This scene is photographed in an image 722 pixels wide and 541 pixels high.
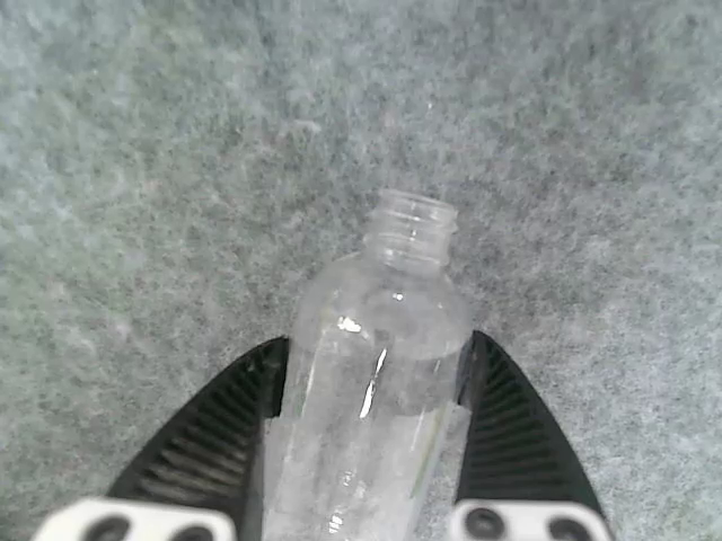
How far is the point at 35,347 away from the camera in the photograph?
0.475 feet

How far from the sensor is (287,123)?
0.463 feet

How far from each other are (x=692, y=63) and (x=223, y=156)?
0.491 ft

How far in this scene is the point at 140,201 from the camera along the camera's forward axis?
0.140m

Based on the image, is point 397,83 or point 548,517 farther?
point 397,83

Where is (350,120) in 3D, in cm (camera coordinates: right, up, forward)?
(-0.6, 4.3, 14.6)

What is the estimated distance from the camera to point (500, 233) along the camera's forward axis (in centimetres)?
17.0

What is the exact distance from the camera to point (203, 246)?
0.477ft

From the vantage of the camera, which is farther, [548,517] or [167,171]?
[167,171]

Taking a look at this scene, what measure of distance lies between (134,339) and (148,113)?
64mm

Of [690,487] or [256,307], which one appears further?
[690,487]

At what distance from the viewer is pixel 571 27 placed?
153 mm

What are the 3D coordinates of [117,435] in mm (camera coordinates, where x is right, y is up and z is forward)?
(-77, -50, 156)

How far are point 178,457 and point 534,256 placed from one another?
130mm

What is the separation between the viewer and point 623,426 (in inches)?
8.01

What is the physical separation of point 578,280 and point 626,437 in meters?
0.074

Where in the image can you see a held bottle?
(378, 339)

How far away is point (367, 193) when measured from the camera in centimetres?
15.3
